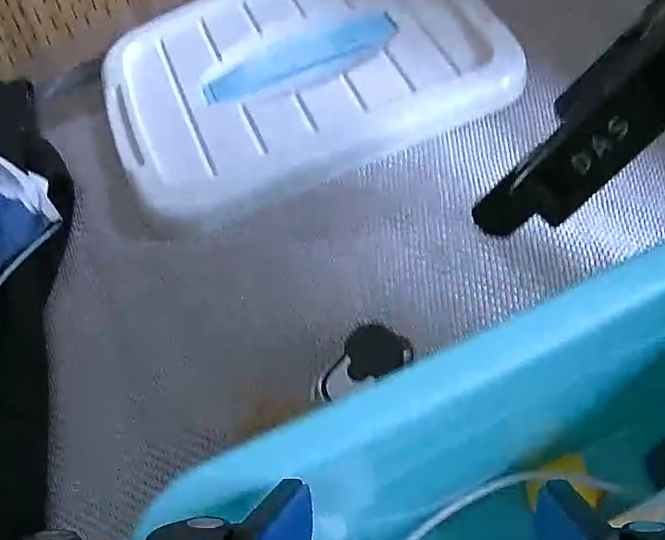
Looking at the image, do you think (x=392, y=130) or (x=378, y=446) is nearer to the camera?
(x=378, y=446)

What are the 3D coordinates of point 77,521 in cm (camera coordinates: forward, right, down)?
(32.8, -13.7, 12.7)

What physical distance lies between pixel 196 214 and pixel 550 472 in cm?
24.1

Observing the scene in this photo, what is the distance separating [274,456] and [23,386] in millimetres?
249

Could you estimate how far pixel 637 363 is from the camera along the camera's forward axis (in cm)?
22.1

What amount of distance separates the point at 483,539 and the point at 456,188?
20.1 cm

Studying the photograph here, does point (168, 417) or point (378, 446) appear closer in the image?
point (378, 446)

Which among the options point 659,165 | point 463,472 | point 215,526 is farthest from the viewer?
point 659,165

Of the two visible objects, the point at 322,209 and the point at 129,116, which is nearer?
the point at 322,209

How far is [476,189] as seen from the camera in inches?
15.49

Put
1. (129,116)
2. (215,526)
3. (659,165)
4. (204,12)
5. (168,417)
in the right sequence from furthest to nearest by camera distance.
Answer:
(204,12), (129,116), (659,165), (168,417), (215,526)

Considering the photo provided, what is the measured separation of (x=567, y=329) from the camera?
0.175 meters

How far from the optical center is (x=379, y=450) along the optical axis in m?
0.177

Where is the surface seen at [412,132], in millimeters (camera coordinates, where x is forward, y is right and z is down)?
(410, 47, -83)

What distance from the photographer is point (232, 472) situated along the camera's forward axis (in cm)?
16.8

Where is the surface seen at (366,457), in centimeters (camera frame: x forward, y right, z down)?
(17.7, 0.8, 4.9)

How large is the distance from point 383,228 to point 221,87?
0.506 ft

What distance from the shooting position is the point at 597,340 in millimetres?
184

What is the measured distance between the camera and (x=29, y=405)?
13.93 inches

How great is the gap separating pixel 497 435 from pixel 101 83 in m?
0.404

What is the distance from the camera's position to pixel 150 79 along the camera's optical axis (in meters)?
0.460

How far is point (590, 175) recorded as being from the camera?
0.198 metres

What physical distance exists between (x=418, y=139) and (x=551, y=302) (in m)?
0.250
